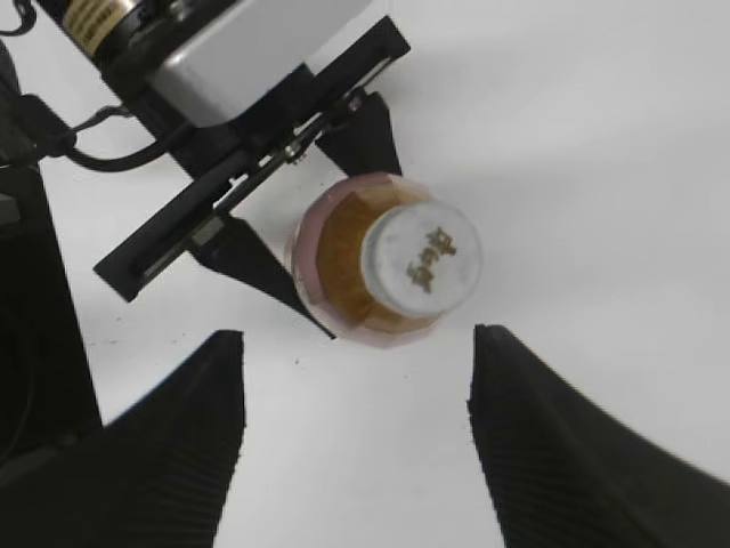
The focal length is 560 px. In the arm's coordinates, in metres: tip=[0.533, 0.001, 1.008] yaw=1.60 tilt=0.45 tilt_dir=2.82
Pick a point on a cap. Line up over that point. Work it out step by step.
Cap: at (422, 258)
Spot straight below the gripper: (326, 328)
Gap right in the picture ≈ 0.018 m
Gap up in the picture ≈ 0.023 m
Picture right, in the arm's axes = (cos(yaw), sin(yaw)) = (cos(1.60), sin(1.60)) = (-0.029, 1.000)
Picture up, in the arm's axes = (-sin(yaw), cos(yaw)) = (-1.000, -0.029)
Move = gap right × picture right + gap up × picture up = 0.018 × (-0.029, 1.000) + 0.023 × (-1.000, -0.029) = (-0.024, 0.017) m
Goal = tip + move = (0.533, 0.001) + (-0.024, 0.017) = (0.509, 0.018) m
Length of the move = √((-0.024)² + 0.017²) = 0.029 m
Already lined up (within 0.02 m)? 0.029 ≥ 0.02, so no
